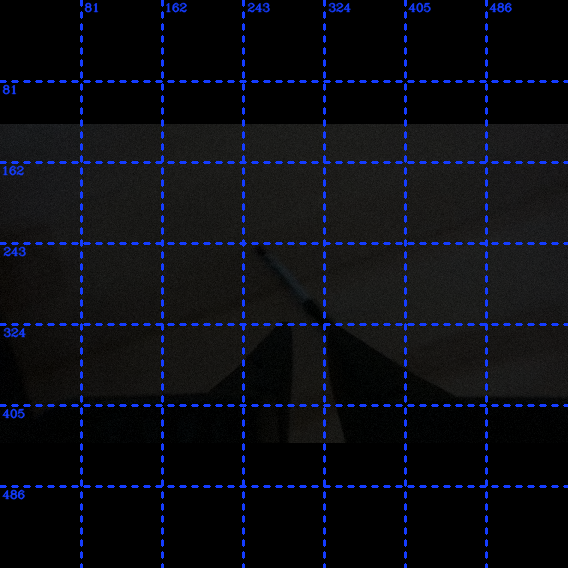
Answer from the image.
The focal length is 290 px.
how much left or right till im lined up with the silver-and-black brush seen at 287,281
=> Left: 10 mm
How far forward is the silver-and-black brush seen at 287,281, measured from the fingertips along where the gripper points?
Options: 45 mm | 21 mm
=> 45 mm
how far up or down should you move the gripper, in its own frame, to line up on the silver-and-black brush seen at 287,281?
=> Up: 7 mm
